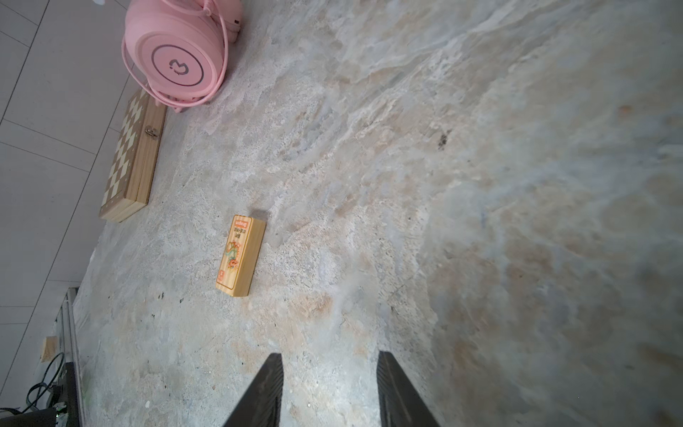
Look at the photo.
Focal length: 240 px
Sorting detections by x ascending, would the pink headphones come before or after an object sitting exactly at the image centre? before
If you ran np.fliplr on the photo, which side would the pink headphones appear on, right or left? right
